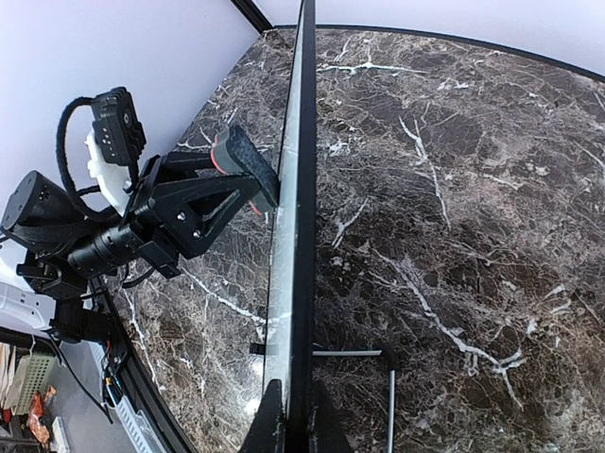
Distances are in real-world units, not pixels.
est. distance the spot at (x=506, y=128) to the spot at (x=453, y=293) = 8.0 in
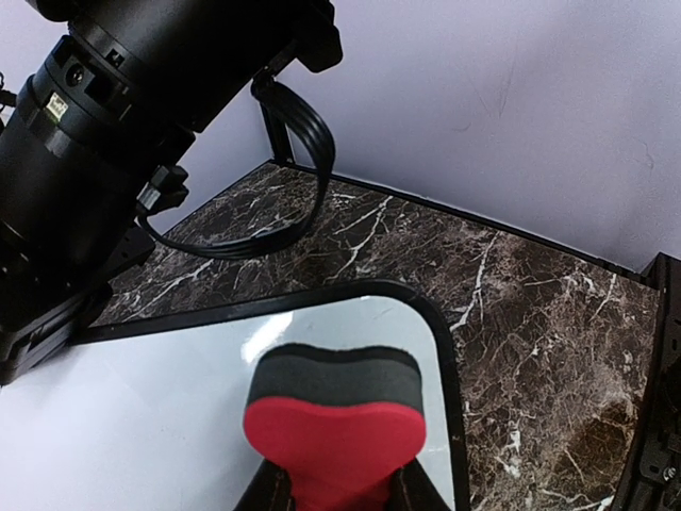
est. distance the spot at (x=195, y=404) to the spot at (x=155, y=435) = 0.9 in
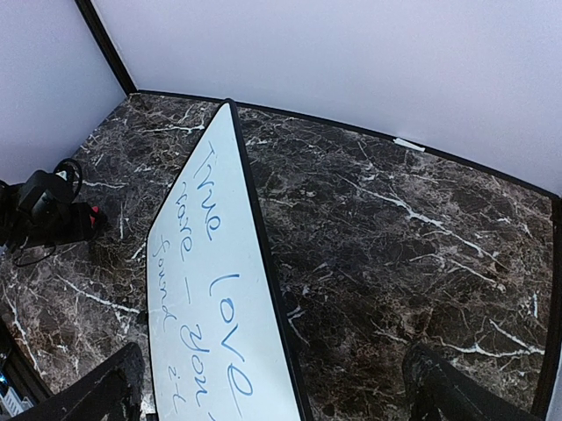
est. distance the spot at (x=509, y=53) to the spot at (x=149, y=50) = 30.9 in
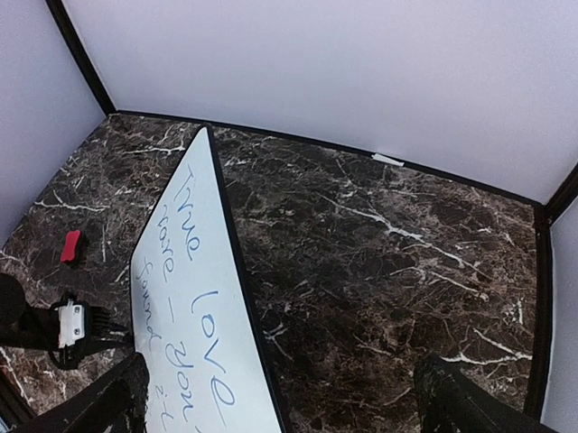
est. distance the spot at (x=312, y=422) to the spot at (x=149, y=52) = 30.6 in
